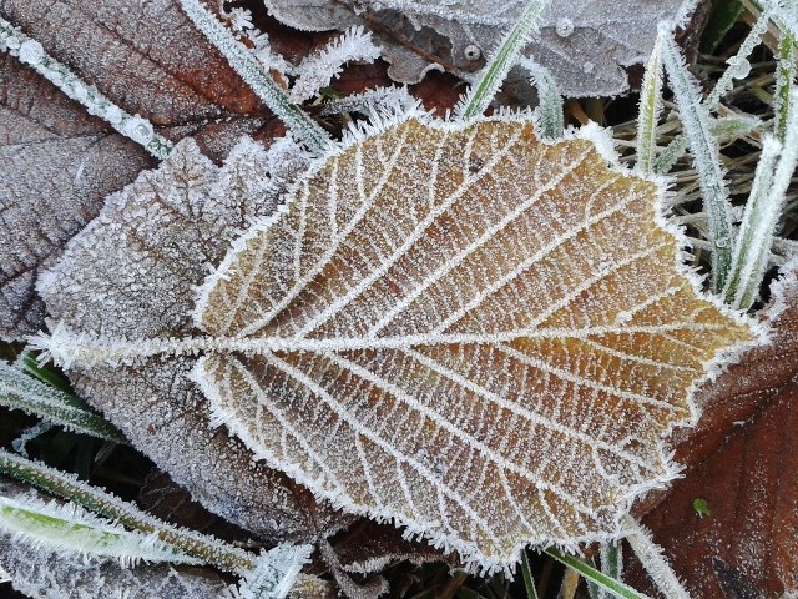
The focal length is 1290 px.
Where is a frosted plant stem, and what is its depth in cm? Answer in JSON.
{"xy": [702, 160], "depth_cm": 19.2}
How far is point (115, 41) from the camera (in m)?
0.190
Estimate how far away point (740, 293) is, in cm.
19.1
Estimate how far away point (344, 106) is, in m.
0.202
